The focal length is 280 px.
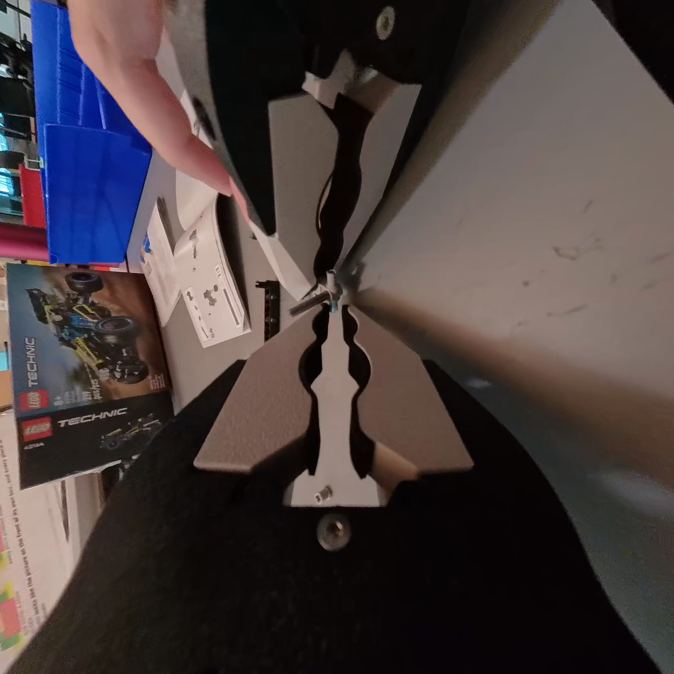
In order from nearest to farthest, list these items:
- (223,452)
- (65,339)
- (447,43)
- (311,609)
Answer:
(311,609), (223,452), (447,43), (65,339)

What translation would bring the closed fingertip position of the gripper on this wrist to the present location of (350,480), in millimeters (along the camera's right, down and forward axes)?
(8, 97, 10)

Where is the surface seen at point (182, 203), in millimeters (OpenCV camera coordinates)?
(-162, -140, 297)

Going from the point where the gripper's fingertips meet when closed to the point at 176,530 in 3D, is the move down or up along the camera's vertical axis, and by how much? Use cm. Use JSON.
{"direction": "down", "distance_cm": 5.1}

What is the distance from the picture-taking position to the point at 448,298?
0.117 metres

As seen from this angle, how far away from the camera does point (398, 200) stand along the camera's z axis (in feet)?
0.428

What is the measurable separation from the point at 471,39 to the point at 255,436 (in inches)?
6.16

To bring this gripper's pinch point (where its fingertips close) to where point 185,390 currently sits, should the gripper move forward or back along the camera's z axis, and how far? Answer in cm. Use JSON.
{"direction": "forward", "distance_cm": 19.4}

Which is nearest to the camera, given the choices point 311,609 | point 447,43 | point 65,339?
point 311,609

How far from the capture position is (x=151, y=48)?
80 millimetres

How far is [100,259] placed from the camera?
52.2 centimetres

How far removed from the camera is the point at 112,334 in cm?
36.5

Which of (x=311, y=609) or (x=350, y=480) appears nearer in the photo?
(x=311, y=609)

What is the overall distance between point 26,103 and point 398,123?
4.199 meters

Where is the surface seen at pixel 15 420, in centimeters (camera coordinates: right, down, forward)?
(-31.8, 8.3, 28.0)

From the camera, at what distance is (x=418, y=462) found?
65 millimetres

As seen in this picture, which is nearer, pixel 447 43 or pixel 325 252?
pixel 447 43

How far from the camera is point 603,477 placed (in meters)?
0.087

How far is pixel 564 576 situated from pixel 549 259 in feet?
0.282

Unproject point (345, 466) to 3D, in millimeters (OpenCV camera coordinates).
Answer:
(5, 75, 165)

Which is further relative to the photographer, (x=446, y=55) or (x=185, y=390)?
(x=185, y=390)

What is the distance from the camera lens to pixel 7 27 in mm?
3800

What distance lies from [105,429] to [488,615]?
0.404m

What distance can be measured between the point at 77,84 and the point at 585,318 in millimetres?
702

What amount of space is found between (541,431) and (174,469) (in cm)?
11.2

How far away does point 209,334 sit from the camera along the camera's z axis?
28.1 cm

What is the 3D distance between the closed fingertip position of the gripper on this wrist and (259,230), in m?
0.062
